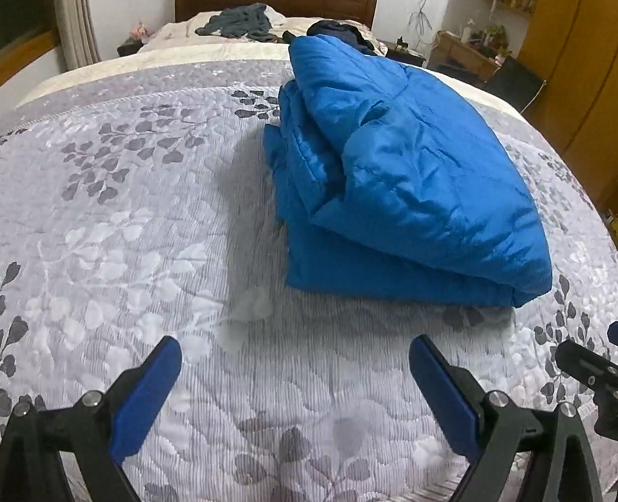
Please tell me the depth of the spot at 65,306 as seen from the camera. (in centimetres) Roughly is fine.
~16 cm.
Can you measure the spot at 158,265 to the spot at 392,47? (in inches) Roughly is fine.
~115 in.
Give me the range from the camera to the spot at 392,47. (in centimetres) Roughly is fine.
~215 cm.
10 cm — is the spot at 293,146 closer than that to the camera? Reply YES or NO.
NO.
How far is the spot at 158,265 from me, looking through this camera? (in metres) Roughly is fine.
~0.20 m.
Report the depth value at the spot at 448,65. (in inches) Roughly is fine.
~62 in.
